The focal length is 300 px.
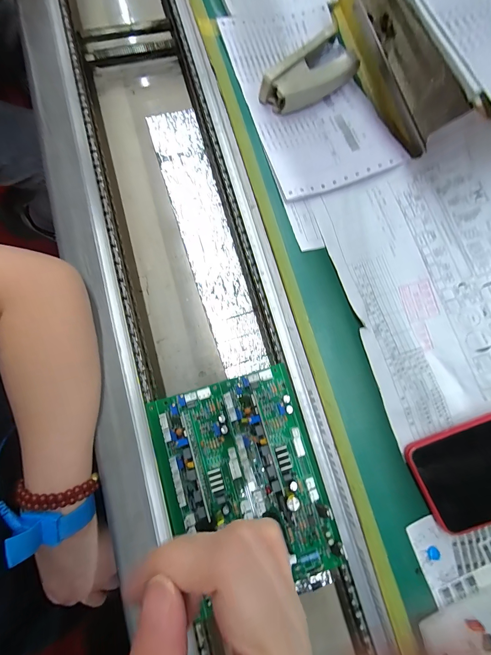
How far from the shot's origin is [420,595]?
0.243 meters

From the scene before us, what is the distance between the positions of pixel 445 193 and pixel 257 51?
270 mm

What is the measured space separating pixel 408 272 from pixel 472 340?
0.085 meters

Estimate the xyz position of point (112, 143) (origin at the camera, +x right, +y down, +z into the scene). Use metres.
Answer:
(-0.195, -0.270, 0.437)

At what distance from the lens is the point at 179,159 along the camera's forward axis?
0.430 meters

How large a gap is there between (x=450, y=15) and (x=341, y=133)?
0.120m

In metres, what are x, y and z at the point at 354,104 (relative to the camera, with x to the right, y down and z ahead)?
(0.124, -0.253, 0.338)

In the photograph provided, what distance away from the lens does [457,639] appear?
0.233 metres

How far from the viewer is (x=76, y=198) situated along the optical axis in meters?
0.300

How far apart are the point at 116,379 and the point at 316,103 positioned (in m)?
0.366

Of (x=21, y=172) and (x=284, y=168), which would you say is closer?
(x=284, y=168)

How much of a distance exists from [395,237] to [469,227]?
65 mm

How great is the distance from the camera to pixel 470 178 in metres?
0.290

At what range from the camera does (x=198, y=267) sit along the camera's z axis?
0.402 m

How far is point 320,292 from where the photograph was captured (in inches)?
11.44

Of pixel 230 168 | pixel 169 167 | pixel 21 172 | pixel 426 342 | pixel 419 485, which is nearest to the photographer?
pixel 419 485

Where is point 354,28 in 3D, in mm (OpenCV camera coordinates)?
(132, -361, 359)

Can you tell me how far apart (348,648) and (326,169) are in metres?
0.521

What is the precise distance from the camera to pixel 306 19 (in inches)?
14.10

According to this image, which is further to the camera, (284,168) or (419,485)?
(284,168)

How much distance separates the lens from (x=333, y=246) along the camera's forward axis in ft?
1.003

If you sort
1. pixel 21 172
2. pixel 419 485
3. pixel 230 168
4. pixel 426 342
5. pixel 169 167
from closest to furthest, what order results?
1. pixel 419 485
2. pixel 426 342
3. pixel 230 168
4. pixel 169 167
5. pixel 21 172

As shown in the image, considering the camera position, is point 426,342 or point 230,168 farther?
point 230,168
